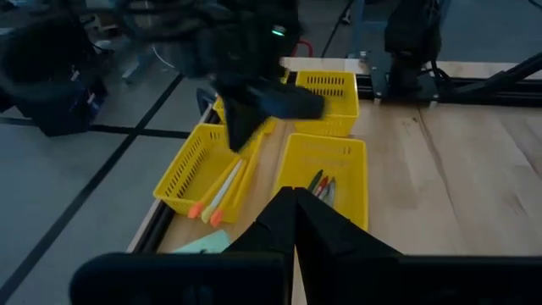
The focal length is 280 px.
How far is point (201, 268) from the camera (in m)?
0.035
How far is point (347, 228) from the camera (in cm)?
7.1
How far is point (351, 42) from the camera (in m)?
2.436
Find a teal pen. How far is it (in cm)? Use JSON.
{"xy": [320, 172], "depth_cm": 42.4}
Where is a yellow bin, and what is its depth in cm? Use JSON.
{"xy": [315, 152], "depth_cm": 42.6}
